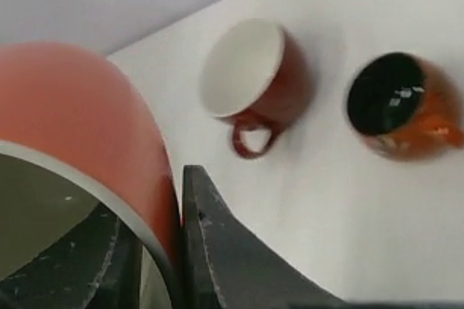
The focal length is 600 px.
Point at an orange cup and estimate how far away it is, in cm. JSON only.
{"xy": [402, 102], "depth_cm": 48.1}
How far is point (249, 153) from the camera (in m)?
0.546
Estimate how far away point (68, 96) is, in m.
0.123
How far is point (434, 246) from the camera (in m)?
0.432
